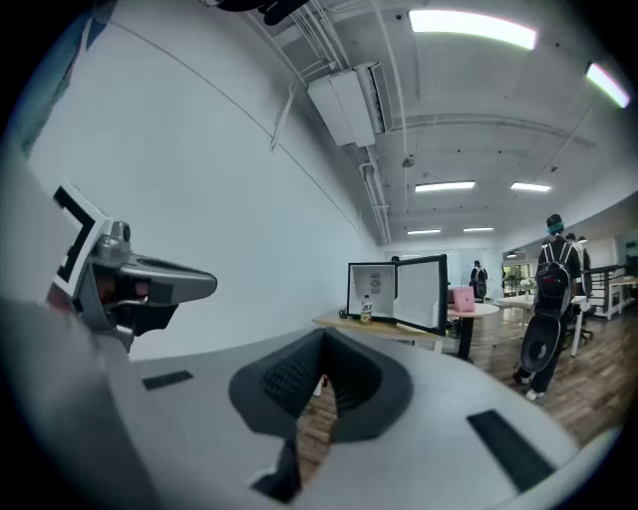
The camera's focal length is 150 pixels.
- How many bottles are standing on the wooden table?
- One
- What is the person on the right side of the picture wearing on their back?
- A black backpack
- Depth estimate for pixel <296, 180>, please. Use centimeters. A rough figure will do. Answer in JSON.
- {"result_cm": 136}
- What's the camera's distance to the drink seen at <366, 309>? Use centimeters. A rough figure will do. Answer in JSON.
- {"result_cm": 106}
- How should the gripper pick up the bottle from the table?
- Close the jaws gently around its middle and keep it upright while lifting.
